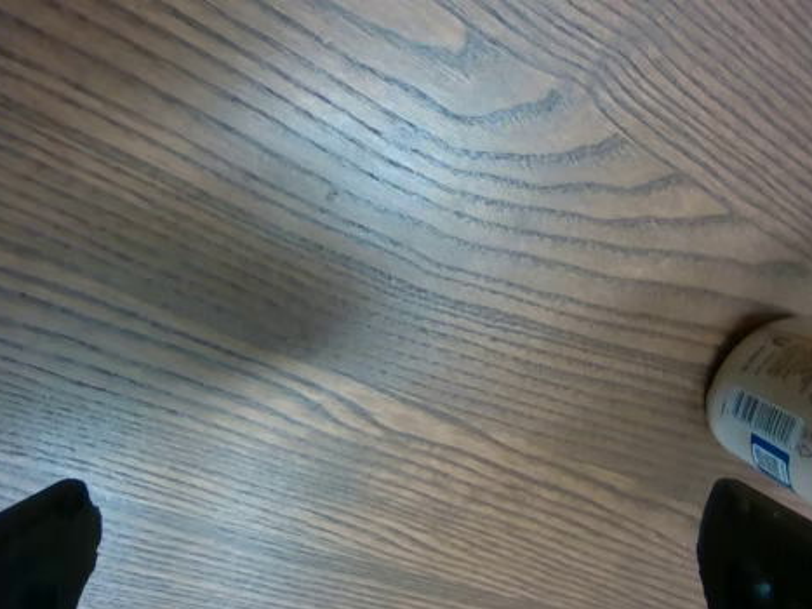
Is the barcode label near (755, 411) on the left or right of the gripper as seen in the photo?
Right

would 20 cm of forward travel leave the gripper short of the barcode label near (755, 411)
No

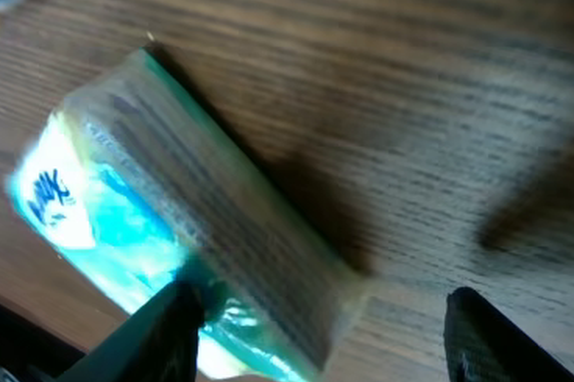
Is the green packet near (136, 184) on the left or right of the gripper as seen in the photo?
Left

